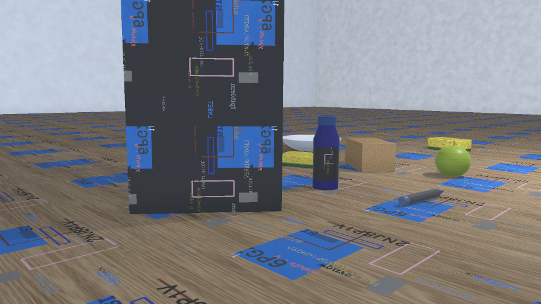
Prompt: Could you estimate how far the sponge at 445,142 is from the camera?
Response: 112.3 centimeters

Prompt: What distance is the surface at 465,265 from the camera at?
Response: 37.1 centimeters

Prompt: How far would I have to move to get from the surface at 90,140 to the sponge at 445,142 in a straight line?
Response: 106.1 centimeters

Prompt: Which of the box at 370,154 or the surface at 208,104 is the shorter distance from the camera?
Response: the surface at 208,104

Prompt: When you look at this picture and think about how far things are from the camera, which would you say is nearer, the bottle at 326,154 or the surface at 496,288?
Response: the surface at 496,288

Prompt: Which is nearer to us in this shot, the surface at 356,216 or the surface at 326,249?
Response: the surface at 326,249

